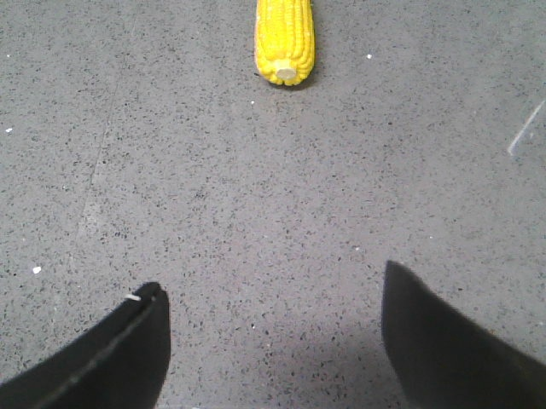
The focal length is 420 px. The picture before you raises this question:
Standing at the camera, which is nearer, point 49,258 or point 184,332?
point 184,332

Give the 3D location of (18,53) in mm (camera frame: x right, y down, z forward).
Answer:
(-233, -131, 392)

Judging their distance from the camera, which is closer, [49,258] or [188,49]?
[49,258]

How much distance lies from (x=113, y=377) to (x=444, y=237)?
0.268 metres

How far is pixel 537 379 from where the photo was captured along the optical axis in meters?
0.066

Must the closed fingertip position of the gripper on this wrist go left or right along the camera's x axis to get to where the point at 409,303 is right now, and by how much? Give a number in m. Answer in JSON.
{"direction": "right", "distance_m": 0.029}

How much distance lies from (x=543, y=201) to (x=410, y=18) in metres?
0.219

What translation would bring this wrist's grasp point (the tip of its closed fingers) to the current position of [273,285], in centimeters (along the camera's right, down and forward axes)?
(-0.1, 2.9, 16.5)

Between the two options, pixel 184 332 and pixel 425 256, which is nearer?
pixel 184 332

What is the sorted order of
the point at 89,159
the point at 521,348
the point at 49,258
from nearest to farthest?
1. the point at 521,348
2. the point at 49,258
3. the point at 89,159

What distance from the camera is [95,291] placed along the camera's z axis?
0.279m

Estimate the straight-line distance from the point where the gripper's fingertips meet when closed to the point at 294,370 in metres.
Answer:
0.158

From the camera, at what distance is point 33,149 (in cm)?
33.7

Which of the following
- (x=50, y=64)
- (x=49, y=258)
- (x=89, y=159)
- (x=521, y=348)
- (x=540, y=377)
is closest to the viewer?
(x=540, y=377)

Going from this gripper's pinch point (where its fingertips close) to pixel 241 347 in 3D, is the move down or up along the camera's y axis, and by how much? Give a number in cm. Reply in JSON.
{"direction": "down", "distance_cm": 6.3}

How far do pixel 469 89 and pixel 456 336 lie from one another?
346mm

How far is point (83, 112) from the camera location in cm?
35.7

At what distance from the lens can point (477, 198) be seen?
0.317 metres

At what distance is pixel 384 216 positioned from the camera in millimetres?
308

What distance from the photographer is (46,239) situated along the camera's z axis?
0.298 metres

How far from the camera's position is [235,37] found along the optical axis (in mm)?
408

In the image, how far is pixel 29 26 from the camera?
1.348ft

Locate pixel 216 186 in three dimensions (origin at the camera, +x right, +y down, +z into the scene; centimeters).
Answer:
(-4.1, -0.6, 32.1)

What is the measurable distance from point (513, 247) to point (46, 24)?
454mm

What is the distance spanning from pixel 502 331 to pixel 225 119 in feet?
0.829

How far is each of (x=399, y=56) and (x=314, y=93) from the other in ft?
0.307

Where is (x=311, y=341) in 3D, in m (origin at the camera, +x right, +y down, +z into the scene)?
(0.026, 0.092, 0.264)
